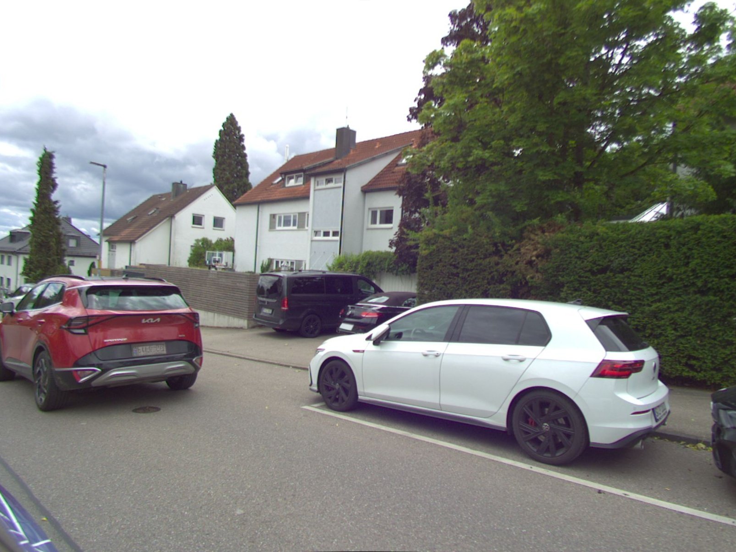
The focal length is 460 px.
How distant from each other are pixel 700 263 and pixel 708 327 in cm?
91

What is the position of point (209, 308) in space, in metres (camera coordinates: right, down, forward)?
(-1.81, 0.36, 5.26)

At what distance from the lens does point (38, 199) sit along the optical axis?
39.1 metres

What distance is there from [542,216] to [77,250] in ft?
215

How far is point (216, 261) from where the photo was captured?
1201 inches

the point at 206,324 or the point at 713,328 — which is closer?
the point at 206,324

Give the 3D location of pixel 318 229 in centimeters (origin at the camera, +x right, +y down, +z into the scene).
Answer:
(-253, -232, 2362)

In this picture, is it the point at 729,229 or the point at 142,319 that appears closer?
the point at 142,319

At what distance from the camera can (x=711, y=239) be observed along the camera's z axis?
655 cm

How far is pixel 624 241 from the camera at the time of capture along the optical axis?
7.30 metres

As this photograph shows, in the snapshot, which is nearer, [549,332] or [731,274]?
[549,332]

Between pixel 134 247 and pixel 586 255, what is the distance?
3687 cm

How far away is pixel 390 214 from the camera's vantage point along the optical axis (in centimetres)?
2432

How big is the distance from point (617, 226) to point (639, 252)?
684 millimetres

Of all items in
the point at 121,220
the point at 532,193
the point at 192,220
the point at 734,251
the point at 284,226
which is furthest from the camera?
the point at 121,220

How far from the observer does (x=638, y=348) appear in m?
3.92

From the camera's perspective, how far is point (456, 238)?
9.50m

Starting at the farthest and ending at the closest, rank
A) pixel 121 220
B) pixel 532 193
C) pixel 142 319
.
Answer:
pixel 121 220, pixel 532 193, pixel 142 319

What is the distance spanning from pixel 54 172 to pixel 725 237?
47156mm

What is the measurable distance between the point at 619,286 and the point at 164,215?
126ft

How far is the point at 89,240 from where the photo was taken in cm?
6246

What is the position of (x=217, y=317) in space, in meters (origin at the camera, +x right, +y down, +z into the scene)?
(-1.73, 0.47, 5.28)

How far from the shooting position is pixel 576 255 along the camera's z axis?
7808 mm
